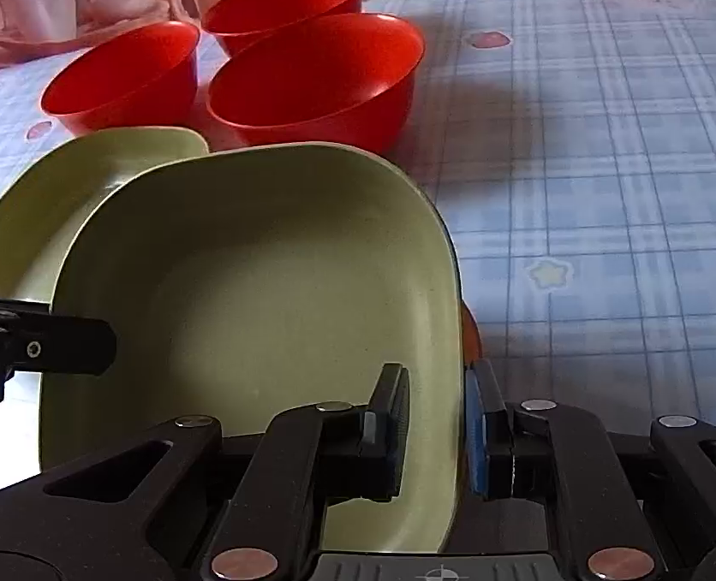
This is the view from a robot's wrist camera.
> What's the depth to the square green plate at (259, 280)? Answer in a sentence.
It's 198 mm away.
> At what distance from the camera does the point at (125, 232) appear? Answer in a sentence.
I'd estimate 201 mm.
> Give me the depth of the point at (289, 552). Tell me briefly.
Maybe 63 mm.
